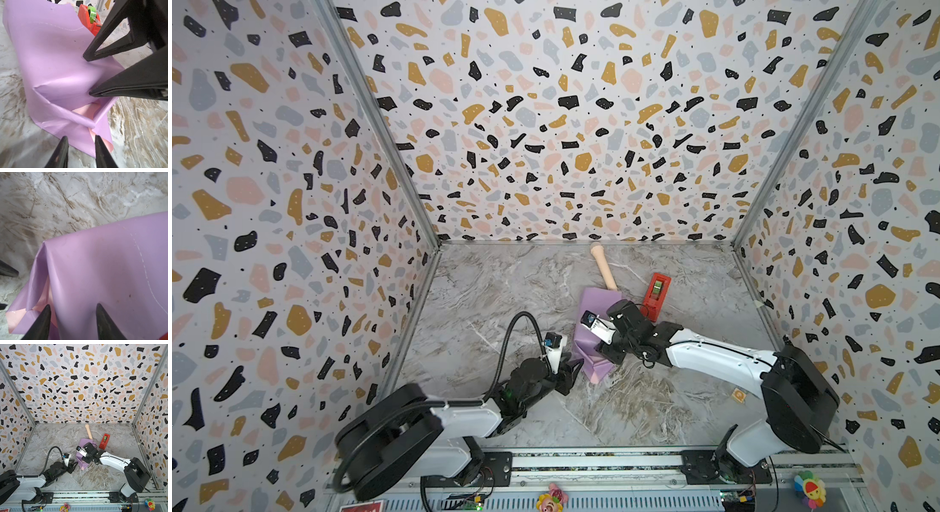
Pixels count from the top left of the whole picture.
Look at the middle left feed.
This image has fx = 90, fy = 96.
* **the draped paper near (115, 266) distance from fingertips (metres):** 0.061
